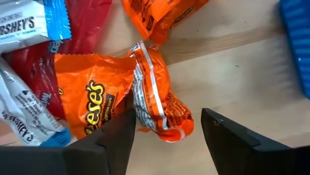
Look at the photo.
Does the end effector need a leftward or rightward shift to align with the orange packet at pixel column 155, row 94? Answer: left
